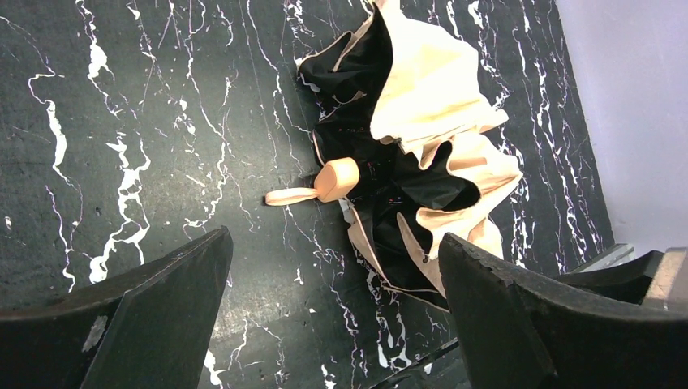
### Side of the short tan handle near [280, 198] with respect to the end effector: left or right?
I'm going with left.

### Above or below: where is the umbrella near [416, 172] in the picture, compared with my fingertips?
In the picture, the umbrella near [416, 172] is above the fingertips.

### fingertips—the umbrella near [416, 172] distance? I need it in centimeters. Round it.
Around 15 cm to the umbrella near [416, 172].

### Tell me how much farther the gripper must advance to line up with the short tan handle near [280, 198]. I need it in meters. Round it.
Approx. 0.12 m.

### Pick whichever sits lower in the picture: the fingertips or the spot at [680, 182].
The fingertips are lower in the picture.

